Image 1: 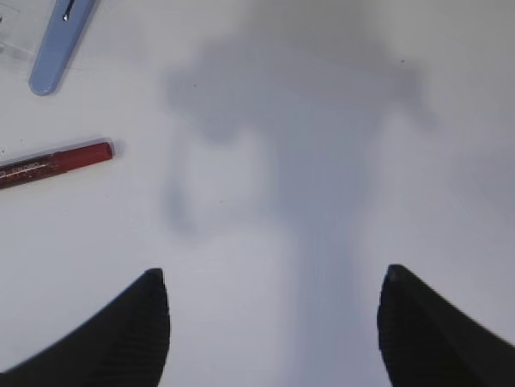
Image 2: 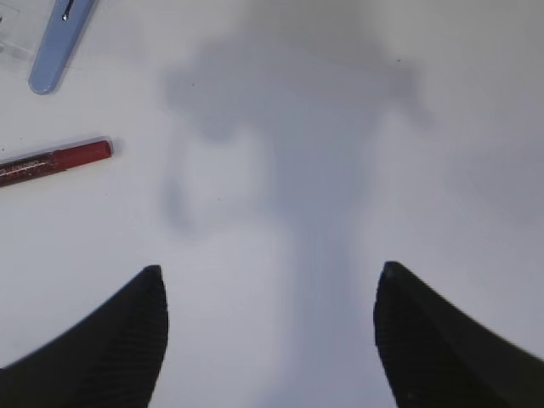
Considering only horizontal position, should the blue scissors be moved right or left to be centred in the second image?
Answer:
right
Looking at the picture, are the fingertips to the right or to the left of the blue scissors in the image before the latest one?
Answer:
right
